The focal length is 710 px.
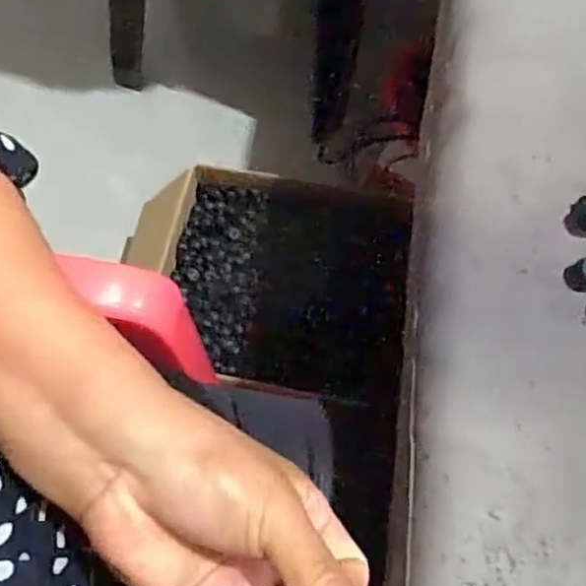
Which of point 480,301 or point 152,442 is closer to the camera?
point 152,442

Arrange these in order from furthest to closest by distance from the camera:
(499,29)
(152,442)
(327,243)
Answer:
(327,243) > (499,29) > (152,442)

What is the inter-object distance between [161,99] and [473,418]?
0.900 m

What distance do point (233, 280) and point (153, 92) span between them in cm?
47.6

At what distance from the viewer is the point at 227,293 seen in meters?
0.747

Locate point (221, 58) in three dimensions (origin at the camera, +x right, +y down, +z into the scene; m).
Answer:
(-0.142, -0.462, 1.438)

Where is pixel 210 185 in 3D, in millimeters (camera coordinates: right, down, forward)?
(-93, -120, 811)

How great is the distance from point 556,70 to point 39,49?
1.322 metres

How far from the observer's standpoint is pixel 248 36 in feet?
4.631

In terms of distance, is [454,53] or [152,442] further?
[454,53]

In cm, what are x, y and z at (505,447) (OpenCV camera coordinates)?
(9.6, 7.0, 32.0)

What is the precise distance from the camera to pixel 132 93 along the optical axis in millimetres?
1102

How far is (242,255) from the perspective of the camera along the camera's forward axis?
767mm

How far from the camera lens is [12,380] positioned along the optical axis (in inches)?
10.47

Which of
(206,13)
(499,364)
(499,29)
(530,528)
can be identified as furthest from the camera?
(206,13)

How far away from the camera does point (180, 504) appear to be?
0.805ft

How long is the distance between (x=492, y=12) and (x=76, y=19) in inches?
48.70

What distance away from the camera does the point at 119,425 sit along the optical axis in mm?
251

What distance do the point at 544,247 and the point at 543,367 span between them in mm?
65

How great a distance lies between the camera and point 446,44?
442mm

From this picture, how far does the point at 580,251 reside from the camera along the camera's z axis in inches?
14.32

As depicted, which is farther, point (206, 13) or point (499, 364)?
point (206, 13)

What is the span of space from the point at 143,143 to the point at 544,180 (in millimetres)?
856
